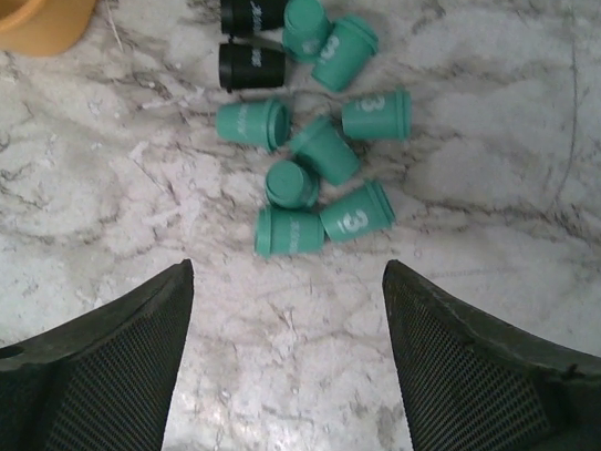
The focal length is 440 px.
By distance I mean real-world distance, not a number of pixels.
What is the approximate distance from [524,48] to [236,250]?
0.246 meters

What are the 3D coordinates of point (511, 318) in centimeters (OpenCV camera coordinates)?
(14.3, 6.3, 29.5)

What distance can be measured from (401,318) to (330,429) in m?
0.209

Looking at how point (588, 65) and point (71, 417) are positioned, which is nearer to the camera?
point (71, 417)

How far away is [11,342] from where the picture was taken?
1.027 feet

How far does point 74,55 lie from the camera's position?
32.0 cm

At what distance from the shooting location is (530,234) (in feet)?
0.974

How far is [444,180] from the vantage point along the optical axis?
0.301 m

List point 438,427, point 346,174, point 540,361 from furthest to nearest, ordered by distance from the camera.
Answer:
point 346,174, point 438,427, point 540,361

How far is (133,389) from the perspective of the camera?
0.096m

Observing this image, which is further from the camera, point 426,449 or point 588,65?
point 588,65

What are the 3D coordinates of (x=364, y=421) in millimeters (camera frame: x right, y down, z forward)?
(44, 134, 298)

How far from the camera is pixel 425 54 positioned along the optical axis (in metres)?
0.306

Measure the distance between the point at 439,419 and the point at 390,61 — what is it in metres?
0.269

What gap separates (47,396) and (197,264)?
24.8cm

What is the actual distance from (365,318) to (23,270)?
0.251 meters

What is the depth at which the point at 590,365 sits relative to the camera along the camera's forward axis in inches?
2.55

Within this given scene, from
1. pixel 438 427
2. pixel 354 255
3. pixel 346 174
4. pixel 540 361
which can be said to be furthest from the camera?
pixel 354 255

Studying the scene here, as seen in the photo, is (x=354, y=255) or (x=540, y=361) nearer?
(x=540, y=361)

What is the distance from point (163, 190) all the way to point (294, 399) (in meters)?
0.174

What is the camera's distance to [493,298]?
0.973ft

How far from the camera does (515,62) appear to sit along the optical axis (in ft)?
0.990

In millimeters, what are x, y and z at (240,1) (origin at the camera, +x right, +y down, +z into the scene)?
(-40, -149, 285)
